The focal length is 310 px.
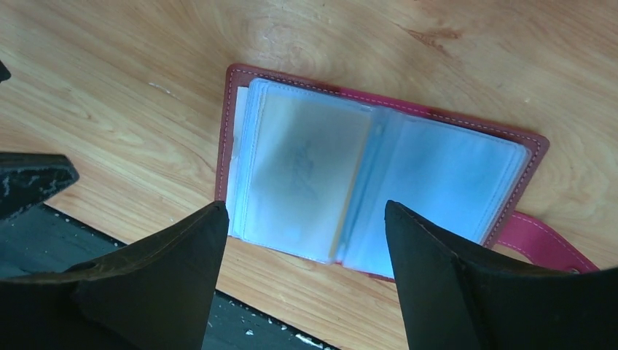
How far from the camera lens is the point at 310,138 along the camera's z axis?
0.158 m

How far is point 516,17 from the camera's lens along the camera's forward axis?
13.3cm

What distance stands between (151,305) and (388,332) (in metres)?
0.181

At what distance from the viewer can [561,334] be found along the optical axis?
1.97 inches

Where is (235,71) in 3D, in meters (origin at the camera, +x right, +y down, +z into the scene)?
(-0.036, -0.052, 0.160)

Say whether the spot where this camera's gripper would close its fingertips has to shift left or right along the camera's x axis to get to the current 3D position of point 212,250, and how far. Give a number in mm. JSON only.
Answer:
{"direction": "left", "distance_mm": 32}

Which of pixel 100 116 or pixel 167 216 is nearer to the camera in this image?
pixel 100 116

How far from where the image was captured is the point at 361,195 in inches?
6.48

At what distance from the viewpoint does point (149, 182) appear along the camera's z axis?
196mm

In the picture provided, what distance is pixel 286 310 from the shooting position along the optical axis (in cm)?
21.9

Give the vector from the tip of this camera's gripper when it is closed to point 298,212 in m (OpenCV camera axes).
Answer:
(0.002, 0.004, 0.025)

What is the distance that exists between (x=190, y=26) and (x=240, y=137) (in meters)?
0.060

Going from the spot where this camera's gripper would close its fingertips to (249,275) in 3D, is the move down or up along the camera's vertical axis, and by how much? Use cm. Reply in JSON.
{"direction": "down", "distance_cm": 5.1}

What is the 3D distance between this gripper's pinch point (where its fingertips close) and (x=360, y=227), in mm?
44

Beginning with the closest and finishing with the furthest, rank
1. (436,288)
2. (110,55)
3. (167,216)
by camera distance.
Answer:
(436,288), (110,55), (167,216)

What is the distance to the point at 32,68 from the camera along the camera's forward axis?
178 millimetres

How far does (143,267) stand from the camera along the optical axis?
0.075 m

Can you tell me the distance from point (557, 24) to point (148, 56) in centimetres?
19.4

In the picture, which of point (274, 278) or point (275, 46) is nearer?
point (275, 46)

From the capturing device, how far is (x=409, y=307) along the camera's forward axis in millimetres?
114

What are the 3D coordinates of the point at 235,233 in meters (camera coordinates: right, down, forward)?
(-0.043, 0.036, 0.189)

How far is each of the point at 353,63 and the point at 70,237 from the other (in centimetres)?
22.8

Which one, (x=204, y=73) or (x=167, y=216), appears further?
(x=167, y=216)

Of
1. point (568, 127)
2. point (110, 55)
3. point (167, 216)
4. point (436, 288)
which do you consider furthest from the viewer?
point (167, 216)

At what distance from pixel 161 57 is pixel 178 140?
0.149 feet

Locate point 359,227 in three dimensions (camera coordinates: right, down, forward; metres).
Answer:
(0.030, 0.030, 0.172)

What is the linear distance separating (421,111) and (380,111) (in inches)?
0.85
